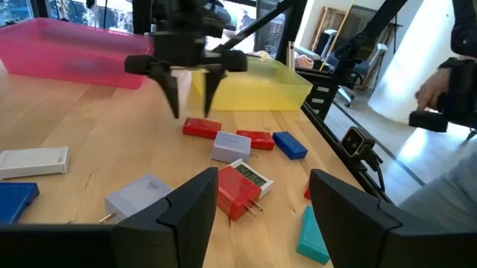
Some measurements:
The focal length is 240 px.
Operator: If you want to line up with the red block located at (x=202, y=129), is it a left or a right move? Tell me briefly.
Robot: Pretty sure it's left.
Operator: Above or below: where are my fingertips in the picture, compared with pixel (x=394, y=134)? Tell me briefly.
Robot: The fingertips appear below pixel (x=394, y=134) in the picture.
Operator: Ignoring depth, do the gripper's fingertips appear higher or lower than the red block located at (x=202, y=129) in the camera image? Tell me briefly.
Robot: In the camera image, the gripper's fingertips appear lower than the red block located at (x=202, y=129).
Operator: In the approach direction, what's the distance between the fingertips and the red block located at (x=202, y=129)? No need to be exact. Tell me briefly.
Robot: About 289 mm.
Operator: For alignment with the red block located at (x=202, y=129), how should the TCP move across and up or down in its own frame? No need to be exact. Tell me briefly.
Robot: You'd move 76 mm left and 72 mm down.
